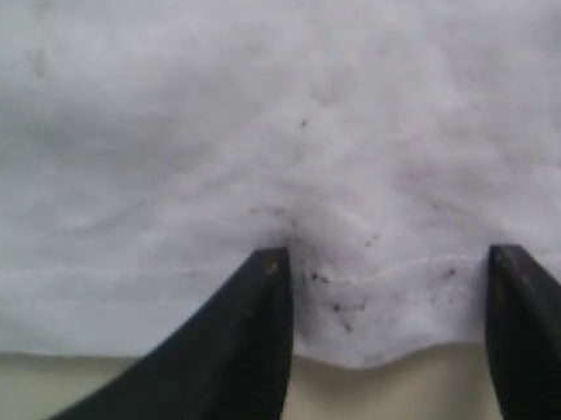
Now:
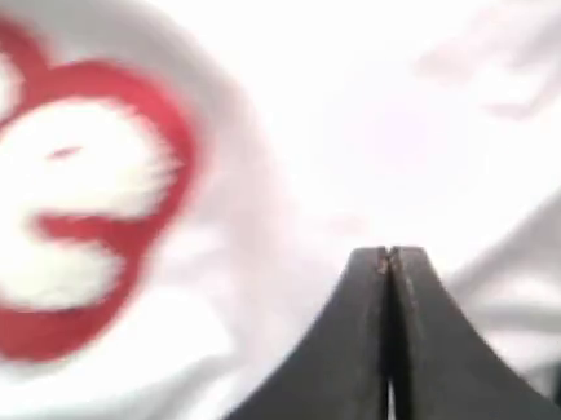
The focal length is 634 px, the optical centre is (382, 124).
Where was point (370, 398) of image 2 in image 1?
on the gripper
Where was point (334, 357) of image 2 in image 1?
on the gripper
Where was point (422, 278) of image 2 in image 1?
on the gripper
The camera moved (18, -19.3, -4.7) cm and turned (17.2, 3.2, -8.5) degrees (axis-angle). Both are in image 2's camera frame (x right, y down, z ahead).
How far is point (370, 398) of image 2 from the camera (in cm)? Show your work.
In image 1: it moves with the camera, so can't triangulate
Depth by eye ~ 7.0 cm
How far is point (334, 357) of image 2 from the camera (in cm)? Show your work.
In image 1: it moves with the camera, so can't triangulate
Depth by eye ~ 7.9 cm
